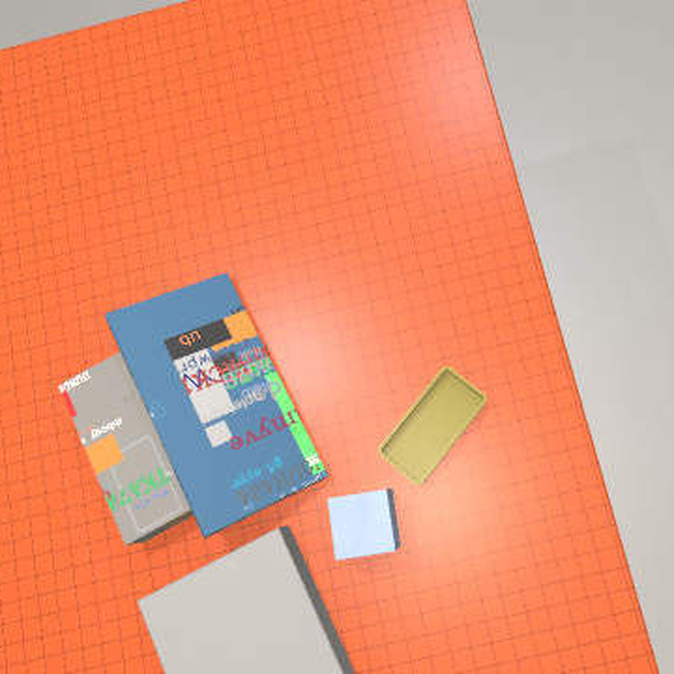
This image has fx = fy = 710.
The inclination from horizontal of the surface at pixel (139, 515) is 0 deg.
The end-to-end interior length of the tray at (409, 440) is 6.9 cm.
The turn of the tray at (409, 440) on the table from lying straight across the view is 50 deg.
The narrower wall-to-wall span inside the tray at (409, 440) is 3.2 cm.
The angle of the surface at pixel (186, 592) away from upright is 90 deg.
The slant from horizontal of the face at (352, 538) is 0 deg.
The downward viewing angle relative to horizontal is 74 deg.
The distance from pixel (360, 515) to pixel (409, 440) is 6.4 cm.
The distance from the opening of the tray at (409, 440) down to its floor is 0.8 cm.
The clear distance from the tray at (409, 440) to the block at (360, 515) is 1.2 cm.
